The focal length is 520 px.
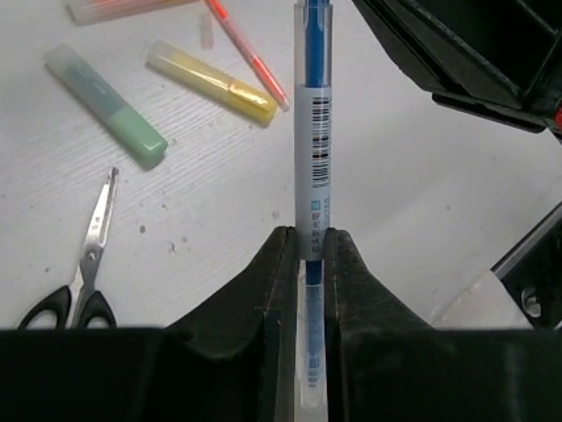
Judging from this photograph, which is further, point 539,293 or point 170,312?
point 539,293

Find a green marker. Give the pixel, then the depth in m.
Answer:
(105,105), 0.421 m

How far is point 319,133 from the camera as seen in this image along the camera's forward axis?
0.423ft

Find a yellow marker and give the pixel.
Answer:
(212, 80)

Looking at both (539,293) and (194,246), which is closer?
(194,246)

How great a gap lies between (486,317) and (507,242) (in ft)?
0.28

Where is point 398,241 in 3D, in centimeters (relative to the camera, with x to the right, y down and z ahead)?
(11.0, 2.8, 47.4)

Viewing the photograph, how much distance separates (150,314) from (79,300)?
0.164 ft

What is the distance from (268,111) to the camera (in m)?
0.46

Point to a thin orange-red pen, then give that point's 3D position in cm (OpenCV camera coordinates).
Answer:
[243, 44], at (-3.5, -15.6, 47.9)

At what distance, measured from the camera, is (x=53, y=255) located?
0.39 m

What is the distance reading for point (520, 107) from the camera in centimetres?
14.4

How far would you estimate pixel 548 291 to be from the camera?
1.644ft

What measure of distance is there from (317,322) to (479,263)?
0.40 metres

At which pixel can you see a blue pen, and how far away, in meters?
(311, 109), 0.126 meters

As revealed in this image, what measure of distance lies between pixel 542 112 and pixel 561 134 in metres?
0.08

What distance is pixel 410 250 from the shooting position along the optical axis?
1.560ft

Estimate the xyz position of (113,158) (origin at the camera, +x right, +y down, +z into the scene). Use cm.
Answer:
(-13.2, -4.2, 42.1)

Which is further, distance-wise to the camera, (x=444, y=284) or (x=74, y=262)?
(x=444, y=284)

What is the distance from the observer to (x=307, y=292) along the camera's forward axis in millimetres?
139

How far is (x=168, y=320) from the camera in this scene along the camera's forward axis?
0.40 metres
